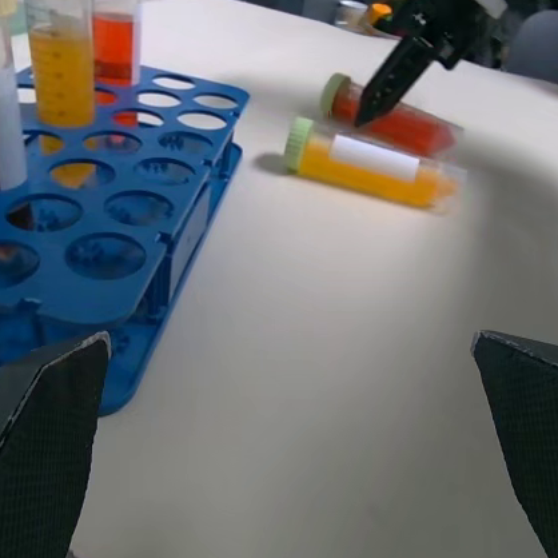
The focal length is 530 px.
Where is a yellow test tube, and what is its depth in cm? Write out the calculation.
Position in the image: (326, 155)
Edge pixels: (287, 141), (449, 194)
Size in pixels = sqrt((449 - 287)^2 + (194 - 141)^2) = 170 px
Actual size: about 11.1 cm
Distance = focal length * actual size / size in pixels = 530 * 11.1 / 170 = 34.6 cm
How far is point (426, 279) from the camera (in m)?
0.280
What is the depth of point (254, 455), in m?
0.180
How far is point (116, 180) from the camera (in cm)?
22.5
